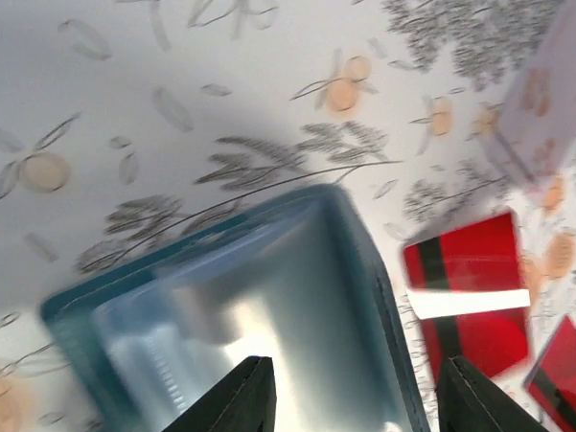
How far in front of the end effector tip, along its axis, is the card located at <559, 80>, in cm? Return JSON.
Answer:
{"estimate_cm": 14.7}
Gripper needs to face the card located at <559, 80>. What's the shift across and up/down, in cm? Return JSON. Count right and up as positive.
Answer:
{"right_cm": 10.0, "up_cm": 5.2}
